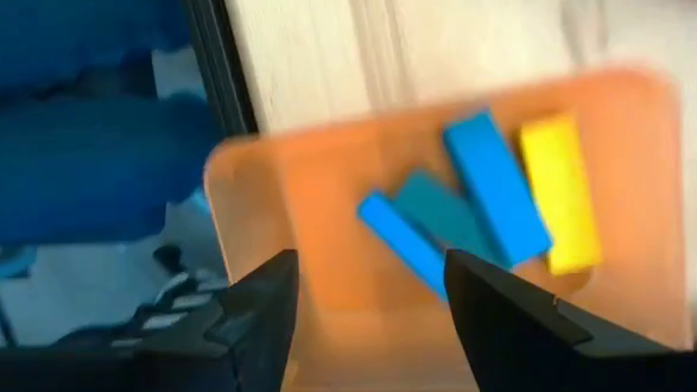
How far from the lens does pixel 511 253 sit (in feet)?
0.61

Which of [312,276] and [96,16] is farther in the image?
[96,16]

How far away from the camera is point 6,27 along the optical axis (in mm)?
535

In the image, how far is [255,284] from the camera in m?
0.08

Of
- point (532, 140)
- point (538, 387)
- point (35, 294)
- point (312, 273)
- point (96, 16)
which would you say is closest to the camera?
point (538, 387)

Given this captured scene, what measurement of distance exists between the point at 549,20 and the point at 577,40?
1.7cm

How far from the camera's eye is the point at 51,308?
4.557ft

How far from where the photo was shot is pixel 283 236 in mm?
240

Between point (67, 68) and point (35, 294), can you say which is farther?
point (35, 294)

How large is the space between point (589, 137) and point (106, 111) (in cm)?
64.6

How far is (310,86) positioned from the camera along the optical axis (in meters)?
0.22

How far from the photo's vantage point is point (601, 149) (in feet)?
0.65

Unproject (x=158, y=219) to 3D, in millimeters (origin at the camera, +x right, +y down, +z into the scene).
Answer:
(-342, 42, 685)

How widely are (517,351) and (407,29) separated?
17.6 centimetres

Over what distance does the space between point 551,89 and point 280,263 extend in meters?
0.17

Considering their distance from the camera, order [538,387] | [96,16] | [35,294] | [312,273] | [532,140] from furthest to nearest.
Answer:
[35,294] → [96,16] → [312,273] → [532,140] → [538,387]

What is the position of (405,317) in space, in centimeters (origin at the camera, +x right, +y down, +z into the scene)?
(3.5, 7.6, 23.9)

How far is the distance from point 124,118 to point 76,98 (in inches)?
3.28

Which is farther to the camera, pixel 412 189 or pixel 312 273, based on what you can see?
pixel 312 273

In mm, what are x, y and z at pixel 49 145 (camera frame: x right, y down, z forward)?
(-443, -75, 559)

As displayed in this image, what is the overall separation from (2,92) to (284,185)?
60.2 centimetres

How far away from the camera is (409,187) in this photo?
205 mm

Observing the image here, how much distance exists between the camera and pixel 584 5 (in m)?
0.19
